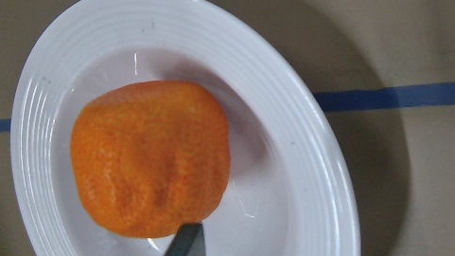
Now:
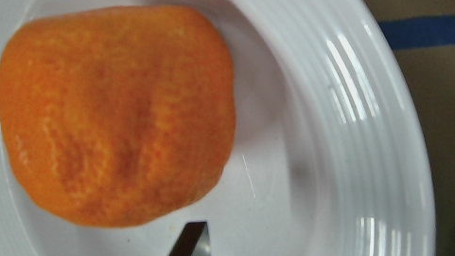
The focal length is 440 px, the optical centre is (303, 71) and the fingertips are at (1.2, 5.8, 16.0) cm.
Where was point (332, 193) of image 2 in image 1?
[296, 211]
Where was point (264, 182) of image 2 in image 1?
[252, 203]
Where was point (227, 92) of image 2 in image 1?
[224, 145]
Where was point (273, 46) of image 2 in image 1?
[254, 113]
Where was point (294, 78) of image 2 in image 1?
[269, 135]
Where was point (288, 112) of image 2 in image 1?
[267, 156]
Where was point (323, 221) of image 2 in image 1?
[292, 230]
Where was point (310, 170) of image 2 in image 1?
[283, 195]
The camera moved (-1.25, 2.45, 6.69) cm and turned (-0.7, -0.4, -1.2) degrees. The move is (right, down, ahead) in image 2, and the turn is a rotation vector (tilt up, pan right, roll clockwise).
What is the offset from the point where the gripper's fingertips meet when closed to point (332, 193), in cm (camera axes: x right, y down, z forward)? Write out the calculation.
Match in image 1: (296, 211)
Lens distortion: small
Corrected for the turn = (296, 211) rotated by (0.7, 0.4, 1.2) degrees = (296, 205)
Parallax in x = 296 - 332 = -36 px
Pixels from centre = 296 - 303 = -7 px
Depth = (focal length * move right - pixels from centre * move ahead) / parallax = (440 * (-1.25) - (-7) * 6.69) / (-36) = (-550 - (-46.83)) / (-36) = -503.17 / (-36) = 14.0 cm
Right of the camera = (x - centre x) * depth / focal length = (332 - 303) * 14.0 / 440 = 0.9 cm
Down from the camera = (y - centre y) * depth / focal length = (193 - 71) * 14.0 / 440 = 3.9 cm
Offset = (right, down, depth) - fingertips = (0.9, 3.9, 14.0) - (1.2, 5.8, 16.0) = (-0.3, -1.9, -2.0) cm
Between the fingers? no
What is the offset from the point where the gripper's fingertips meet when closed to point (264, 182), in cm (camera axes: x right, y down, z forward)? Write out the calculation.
Match in image 1: (252, 203)
Lens distortion: small
Corrected for the turn = (252, 203) rotated by (0.7, 0.4, 1.2) degrees = (253, 196)
Parallax in y = 196 - 182 = 14 px
Pixels from centre = 196 - 71 = 125 px
Depth = (focal length * move down - pixels from centre * move ahead) / parallax = (440 * 2.45 - 125 * 6.69) / 14 = (1078 - 836.25) / 14 = 241.75 / 14 = 17.3 cm
Right of the camera = (x - centre x) * depth / focal length = (264 - 303) * 17.3 / 440 = -1.5 cm
Down from the camera = (y - centre y) * depth / focal length = (182 - 71) * 17.3 / 440 = 4.4 cm
Offset = (right, down, depth) - fingertips = (-1.5, 4.4, 17.3) - (1.2, 5.8, 16.0) = (-2.7, -1.4, 1.3) cm
Between the fingers? no
